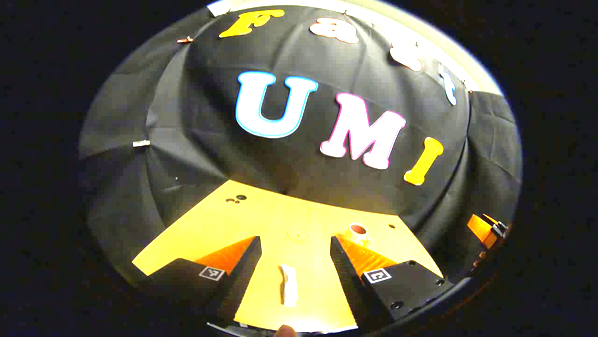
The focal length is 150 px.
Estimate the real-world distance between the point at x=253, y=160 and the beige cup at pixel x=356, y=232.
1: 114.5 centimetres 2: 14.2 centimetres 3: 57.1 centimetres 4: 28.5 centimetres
3
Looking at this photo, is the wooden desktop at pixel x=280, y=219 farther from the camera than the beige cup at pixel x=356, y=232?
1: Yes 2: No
1
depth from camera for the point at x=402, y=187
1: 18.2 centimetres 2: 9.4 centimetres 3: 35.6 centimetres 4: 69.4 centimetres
4
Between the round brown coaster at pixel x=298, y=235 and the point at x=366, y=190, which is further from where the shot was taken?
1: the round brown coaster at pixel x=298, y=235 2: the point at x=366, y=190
2
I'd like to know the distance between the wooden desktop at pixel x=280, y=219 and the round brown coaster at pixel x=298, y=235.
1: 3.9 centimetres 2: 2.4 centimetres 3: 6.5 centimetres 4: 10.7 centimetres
4
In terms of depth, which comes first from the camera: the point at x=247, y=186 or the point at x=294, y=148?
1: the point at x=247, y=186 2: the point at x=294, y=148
2
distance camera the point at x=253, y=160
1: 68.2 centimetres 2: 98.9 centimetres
1
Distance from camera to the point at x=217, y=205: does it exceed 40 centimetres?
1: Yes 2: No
1
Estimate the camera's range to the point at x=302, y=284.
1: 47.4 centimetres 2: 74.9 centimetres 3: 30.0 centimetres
3
